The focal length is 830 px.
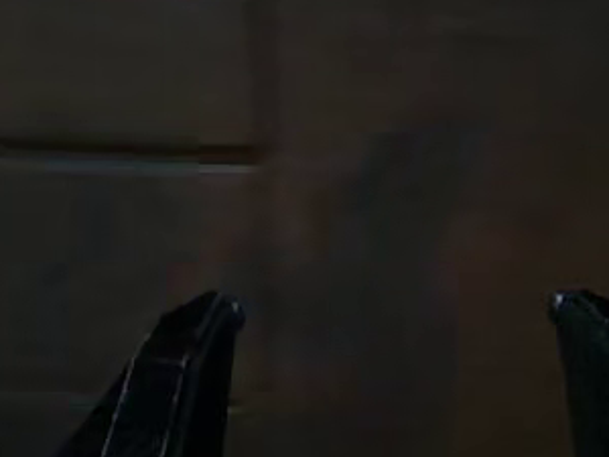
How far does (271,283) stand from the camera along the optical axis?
1.847 ft

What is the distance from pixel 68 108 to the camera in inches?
18.49

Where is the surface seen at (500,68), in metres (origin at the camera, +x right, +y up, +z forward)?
(0.107, 0.087, 0.443)

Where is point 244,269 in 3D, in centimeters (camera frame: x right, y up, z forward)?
(-4.0, -2.7, 55.7)

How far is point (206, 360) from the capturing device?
0.089m

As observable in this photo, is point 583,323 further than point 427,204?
No

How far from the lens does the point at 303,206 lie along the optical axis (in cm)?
51.8

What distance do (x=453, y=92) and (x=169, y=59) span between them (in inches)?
6.17

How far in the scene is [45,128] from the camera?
1.577ft

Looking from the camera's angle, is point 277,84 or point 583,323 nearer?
point 583,323

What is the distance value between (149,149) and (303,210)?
0.335 feet

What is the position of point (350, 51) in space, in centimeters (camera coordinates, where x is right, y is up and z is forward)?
(2.5, 9.4, 43.9)

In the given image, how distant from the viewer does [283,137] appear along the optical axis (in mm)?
481

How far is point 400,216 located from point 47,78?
22.4 cm

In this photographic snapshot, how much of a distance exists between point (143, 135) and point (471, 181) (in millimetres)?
198

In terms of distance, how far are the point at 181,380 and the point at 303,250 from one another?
0.459 meters

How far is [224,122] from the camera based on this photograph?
47.5cm

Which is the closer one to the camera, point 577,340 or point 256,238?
point 577,340

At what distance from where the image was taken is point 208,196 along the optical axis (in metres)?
0.516

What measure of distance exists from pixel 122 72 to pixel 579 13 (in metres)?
0.245

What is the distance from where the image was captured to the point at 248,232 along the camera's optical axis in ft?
1.758
